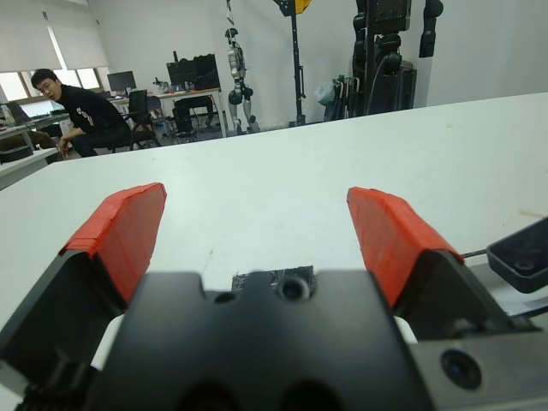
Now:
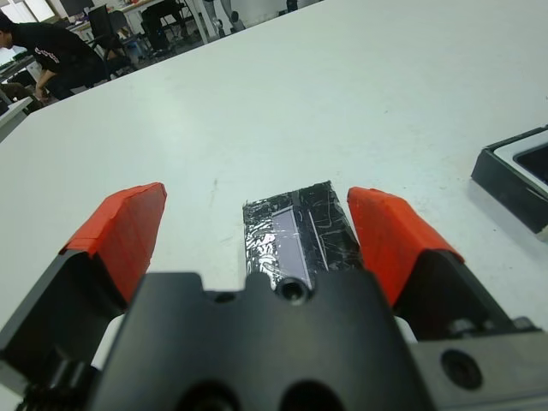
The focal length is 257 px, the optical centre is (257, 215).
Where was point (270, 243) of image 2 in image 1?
hidden
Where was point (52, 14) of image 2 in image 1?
[97, 86]
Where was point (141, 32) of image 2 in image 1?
[171, 115]
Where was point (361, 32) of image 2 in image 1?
[353, 151]
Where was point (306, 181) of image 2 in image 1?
[293, 264]
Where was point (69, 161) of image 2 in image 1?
[78, 210]
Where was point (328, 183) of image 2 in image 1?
[312, 268]
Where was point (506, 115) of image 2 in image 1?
[469, 234]
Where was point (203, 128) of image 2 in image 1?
[209, 203]
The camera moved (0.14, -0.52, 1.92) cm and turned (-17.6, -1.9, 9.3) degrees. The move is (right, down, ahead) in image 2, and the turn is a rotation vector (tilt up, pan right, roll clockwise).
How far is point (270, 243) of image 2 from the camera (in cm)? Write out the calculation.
In image 1: hidden, so can't triangulate
Depth ~ 13.2 cm
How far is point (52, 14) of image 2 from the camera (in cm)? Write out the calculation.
In image 1: (97, 86)
Lens distortion: too large to triangulate
Depth ~ 344.6 cm
